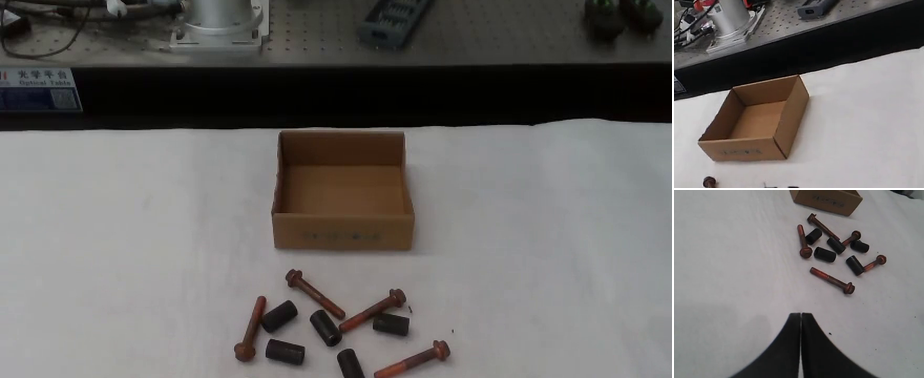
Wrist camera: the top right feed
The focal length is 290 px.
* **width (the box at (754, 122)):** 164 millimeters
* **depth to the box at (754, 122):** 540 millimeters
